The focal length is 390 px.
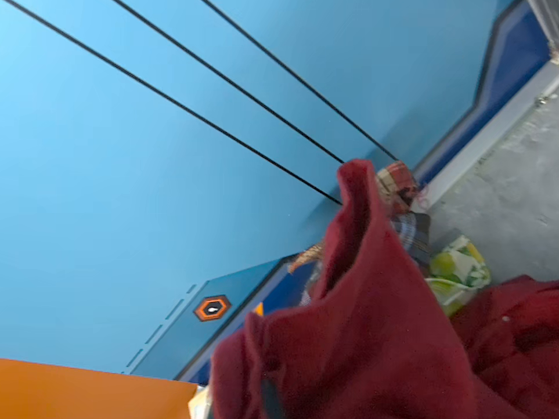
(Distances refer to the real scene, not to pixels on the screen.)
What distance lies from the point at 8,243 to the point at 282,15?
0.943ft

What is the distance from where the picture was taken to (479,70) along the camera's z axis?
40.2 centimetres

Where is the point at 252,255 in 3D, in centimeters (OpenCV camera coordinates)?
(-3.3, 4.7, 44.5)

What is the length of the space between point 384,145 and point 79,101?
11.57 inches

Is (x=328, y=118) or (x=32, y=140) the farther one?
(x=328, y=118)

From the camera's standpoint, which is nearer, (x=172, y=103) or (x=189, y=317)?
(x=172, y=103)

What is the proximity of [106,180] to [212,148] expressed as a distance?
93 mm

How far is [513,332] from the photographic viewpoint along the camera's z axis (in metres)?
0.30

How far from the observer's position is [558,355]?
0.28 meters

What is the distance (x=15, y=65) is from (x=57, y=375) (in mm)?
347

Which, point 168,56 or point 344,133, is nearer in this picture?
point 168,56

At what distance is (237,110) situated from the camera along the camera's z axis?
0.33 metres

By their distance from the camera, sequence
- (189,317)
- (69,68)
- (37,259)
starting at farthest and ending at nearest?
(189,317) > (37,259) > (69,68)

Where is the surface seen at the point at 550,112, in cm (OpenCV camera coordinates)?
(25.7, -8.9, 39.1)

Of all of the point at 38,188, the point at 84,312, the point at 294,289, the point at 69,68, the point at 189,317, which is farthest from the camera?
the point at 294,289

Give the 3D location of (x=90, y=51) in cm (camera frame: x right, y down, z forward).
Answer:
(-13.2, -10.3, 25.3)

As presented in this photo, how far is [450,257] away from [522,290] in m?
0.10

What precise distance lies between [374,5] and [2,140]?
0.30 meters

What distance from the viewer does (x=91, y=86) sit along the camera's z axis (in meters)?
0.27

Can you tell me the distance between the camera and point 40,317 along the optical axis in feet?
1.25

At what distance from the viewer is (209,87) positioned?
30.2cm

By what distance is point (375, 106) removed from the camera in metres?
0.38

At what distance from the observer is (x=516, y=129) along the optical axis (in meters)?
0.41
